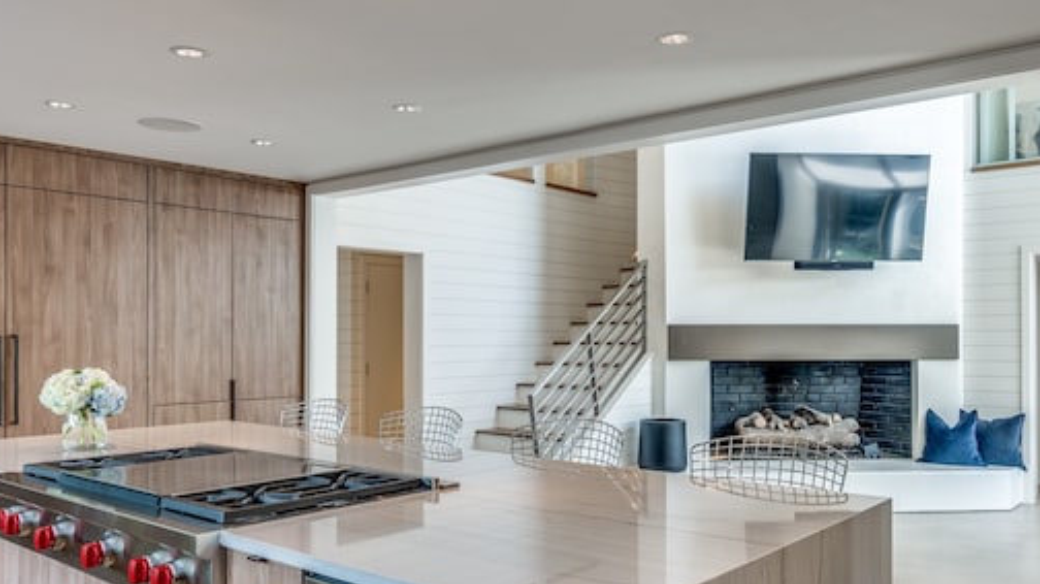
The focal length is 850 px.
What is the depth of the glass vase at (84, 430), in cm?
329.1
